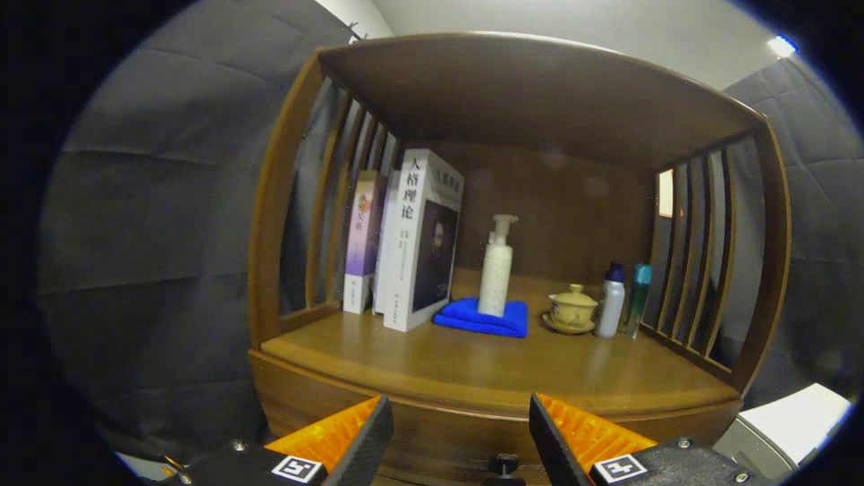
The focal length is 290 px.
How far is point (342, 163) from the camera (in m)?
0.345
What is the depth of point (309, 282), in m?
0.339
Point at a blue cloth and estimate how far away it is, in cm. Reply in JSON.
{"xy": [461, 316], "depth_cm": 41.7}
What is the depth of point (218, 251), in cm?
62.5
